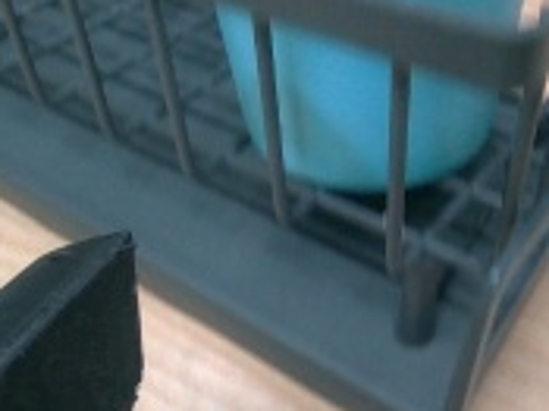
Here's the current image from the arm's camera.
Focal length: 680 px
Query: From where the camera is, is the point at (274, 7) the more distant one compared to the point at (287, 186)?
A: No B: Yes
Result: A
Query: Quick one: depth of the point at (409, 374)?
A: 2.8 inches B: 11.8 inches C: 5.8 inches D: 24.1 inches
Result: C
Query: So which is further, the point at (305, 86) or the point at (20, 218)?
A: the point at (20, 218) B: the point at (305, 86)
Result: A
